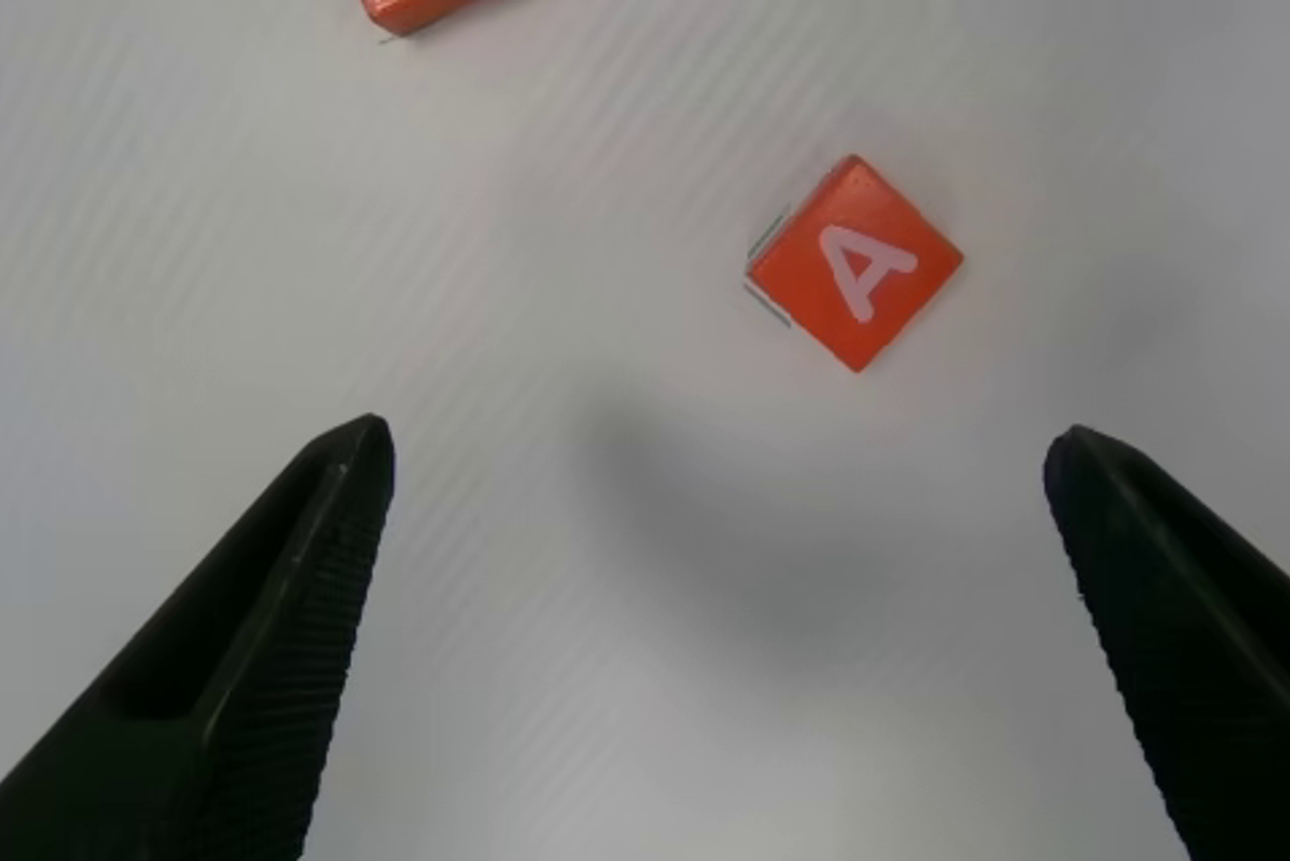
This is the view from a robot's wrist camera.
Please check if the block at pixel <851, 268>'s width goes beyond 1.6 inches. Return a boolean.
false
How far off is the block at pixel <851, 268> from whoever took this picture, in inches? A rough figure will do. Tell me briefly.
Roughly 6 inches from the viewpoint.
